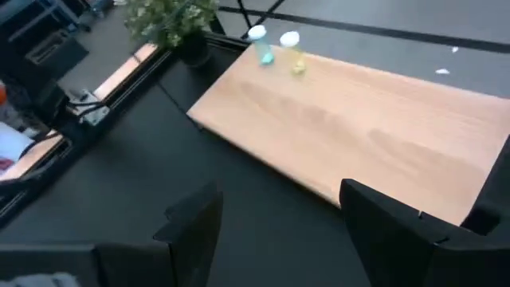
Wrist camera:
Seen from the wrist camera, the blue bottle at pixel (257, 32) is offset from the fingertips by 9 millimetres left.
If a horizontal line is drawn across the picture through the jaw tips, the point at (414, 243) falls below it.
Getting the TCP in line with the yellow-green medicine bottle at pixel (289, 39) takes 37 millimetres right and 68 millimetres up.
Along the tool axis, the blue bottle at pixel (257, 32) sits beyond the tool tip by 357 millimetres.
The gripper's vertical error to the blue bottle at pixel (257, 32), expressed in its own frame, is 80 millimetres up.
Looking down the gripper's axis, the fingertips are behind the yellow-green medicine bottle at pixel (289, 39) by 307 millimetres.
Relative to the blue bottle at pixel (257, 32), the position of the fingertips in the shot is lower.
